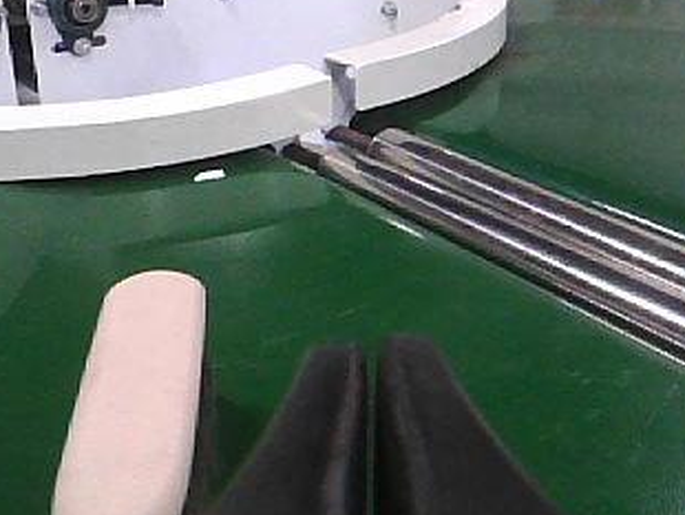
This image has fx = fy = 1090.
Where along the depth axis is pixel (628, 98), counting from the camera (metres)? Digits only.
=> 0.760
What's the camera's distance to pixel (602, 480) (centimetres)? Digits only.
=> 39.0
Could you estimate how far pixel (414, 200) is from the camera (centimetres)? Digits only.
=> 60.6
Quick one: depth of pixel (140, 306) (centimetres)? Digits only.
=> 39.1
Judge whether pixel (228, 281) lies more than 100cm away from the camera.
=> No.
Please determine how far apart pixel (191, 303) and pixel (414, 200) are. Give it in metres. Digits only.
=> 0.237
